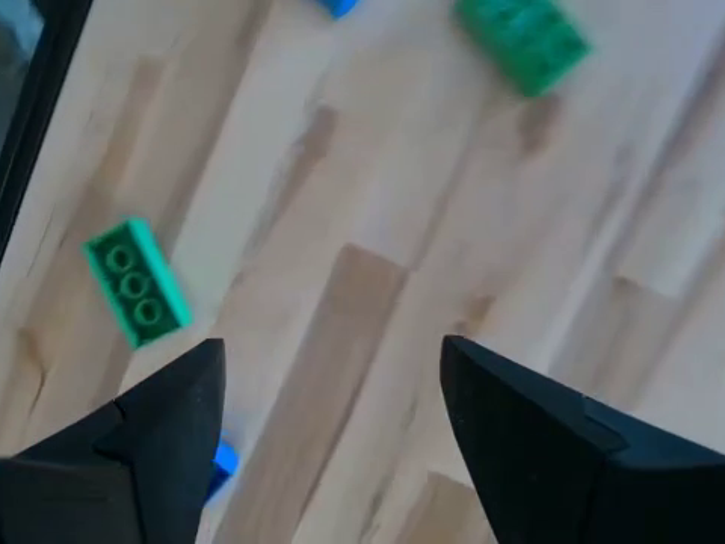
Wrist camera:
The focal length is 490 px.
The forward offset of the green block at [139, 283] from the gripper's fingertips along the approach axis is 6 in.
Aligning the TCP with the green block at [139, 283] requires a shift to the left.
